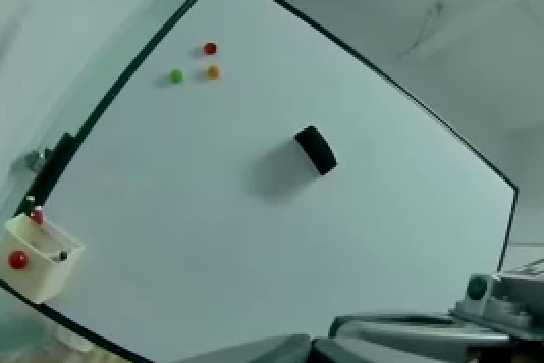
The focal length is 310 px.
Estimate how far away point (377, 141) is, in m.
0.742
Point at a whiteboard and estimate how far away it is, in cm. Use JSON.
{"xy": [274, 213], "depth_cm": 62.4}
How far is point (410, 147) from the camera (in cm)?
77.8
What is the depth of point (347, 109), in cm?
72.2
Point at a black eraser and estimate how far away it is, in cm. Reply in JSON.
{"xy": [312, 147], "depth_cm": 64.1}
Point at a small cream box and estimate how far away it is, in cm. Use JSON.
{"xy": [39, 257], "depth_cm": 37.1}
